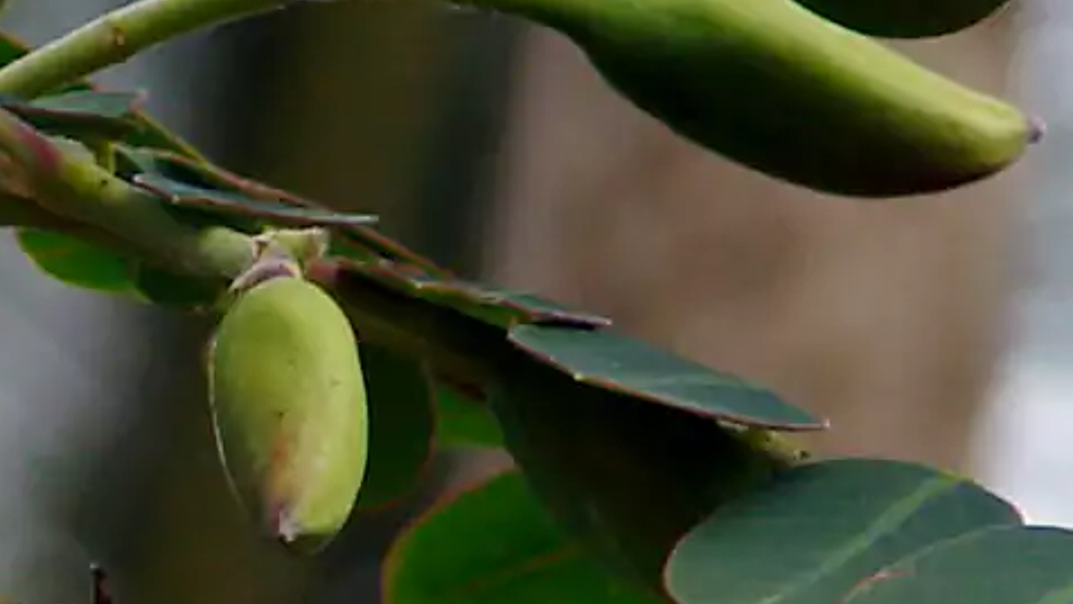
Input: From the camera, how far is the green seed pod at (x=772, y=80)?
Output: ~8.6 in
Input: Whats the length of the small unripe fruit at (x=289, y=411)
Output: ~0.7 in
Input: Where along the depth axis is the small unripe fruit at (x=289, y=411), counting from the camera?
Output: ~8.0 in
Input: Do you know how wide the small unripe fruit at (x=289, y=411) is?
Output: ~0.4 in
